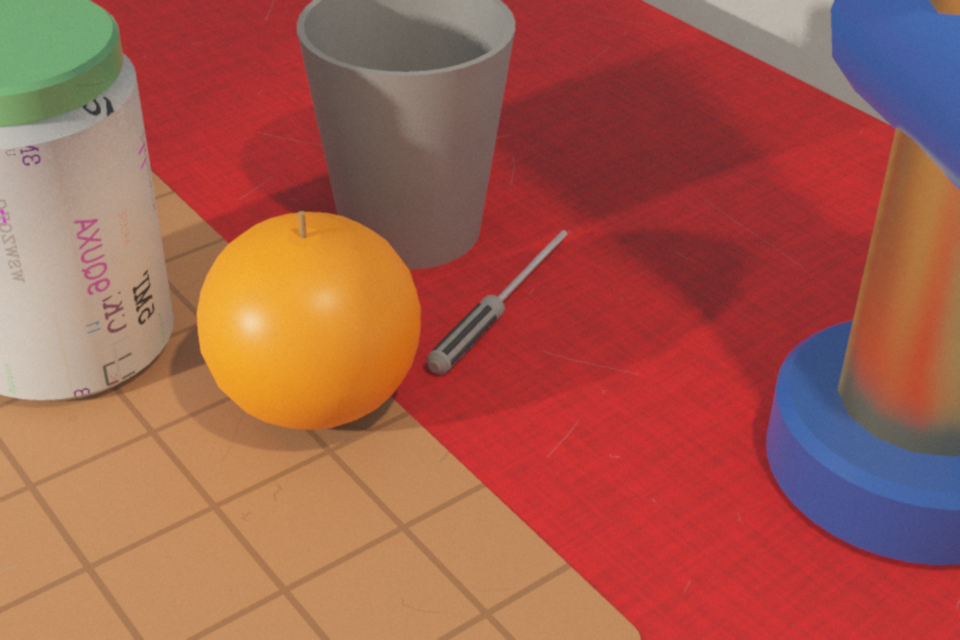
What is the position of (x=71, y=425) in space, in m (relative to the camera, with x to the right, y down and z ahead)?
(-0.157, 0.041, 0.541)

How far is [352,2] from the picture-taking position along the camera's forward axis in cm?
61.5

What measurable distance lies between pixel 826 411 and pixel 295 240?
200mm

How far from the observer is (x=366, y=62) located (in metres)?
0.632

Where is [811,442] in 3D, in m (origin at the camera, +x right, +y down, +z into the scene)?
(0.116, 0.043, 0.490)

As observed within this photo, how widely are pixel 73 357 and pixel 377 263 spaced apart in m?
0.125

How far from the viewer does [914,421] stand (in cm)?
47.7

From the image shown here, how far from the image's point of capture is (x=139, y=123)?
0.518 m

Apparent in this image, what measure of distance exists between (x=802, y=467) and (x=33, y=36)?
1.021 ft

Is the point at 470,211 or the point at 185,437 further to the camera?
the point at 470,211

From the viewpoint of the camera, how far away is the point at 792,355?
528mm

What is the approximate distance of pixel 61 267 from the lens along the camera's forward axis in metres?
0.509

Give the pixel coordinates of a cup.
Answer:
(409, 122)

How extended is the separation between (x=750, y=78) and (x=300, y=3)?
26.9cm

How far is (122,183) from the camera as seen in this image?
511 millimetres

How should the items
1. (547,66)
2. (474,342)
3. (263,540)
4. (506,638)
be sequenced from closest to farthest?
(506,638) < (263,540) < (474,342) < (547,66)

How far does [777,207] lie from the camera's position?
0.667m

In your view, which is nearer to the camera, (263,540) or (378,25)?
(263,540)
